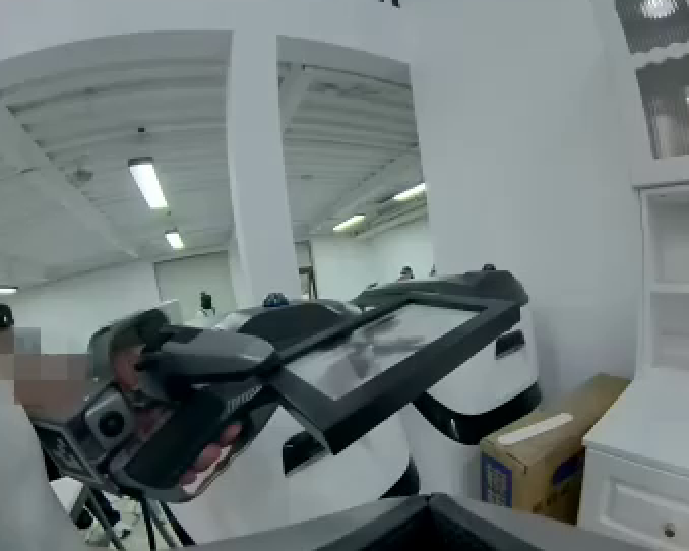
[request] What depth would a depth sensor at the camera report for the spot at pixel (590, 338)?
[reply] 0.82 metres
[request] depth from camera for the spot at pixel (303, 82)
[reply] 1.94 metres
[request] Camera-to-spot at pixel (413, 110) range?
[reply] 2.60 metres
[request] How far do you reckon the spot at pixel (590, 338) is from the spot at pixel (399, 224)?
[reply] 3.50 metres
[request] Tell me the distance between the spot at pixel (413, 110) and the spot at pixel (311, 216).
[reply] 2.47 metres
